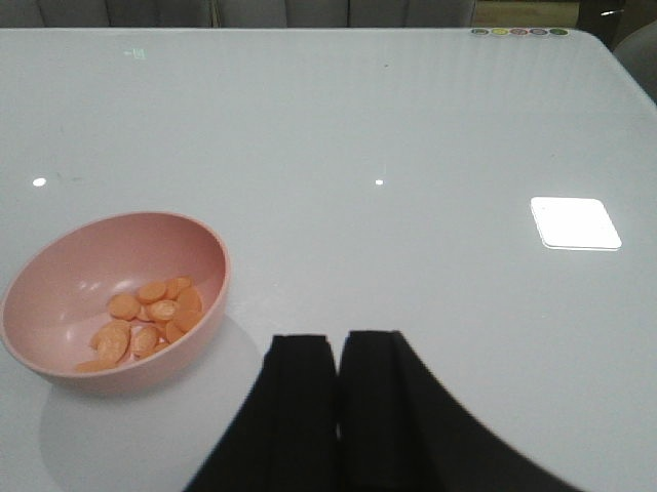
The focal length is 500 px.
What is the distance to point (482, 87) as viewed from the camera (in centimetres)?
61.8

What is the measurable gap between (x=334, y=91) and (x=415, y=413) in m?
0.577

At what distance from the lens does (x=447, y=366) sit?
1.078ft

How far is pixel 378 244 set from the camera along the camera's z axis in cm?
41.6

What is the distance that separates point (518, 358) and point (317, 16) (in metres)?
0.873

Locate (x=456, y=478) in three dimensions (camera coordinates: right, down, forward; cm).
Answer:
(1.7, 3.1, 6.5)

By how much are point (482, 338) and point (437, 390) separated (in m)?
0.275

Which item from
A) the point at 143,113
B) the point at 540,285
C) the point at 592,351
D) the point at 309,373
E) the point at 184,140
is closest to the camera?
the point at 309,373

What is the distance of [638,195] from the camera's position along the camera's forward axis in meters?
0.456

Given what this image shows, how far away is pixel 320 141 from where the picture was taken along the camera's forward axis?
0.535 metres

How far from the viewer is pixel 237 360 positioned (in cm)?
33.5

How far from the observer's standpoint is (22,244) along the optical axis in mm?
426

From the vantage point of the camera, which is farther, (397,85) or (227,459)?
(397,85)

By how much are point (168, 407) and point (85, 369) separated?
0.058 m

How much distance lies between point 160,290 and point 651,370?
329mm

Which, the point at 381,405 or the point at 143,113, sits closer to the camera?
the point at 381,405

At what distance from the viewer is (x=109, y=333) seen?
337 millimetres

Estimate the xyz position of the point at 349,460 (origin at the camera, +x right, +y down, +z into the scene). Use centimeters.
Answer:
(0.4, 3.5, 7.9)

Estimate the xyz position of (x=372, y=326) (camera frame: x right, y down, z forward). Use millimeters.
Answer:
(33, 65, 354)

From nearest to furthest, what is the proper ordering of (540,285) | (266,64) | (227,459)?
1. (227,459)
2. (540,285)
3. (266,64)

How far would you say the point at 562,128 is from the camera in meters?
0.544

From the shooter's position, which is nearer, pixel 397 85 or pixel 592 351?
pixel 592 351

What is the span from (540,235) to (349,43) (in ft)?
1.440
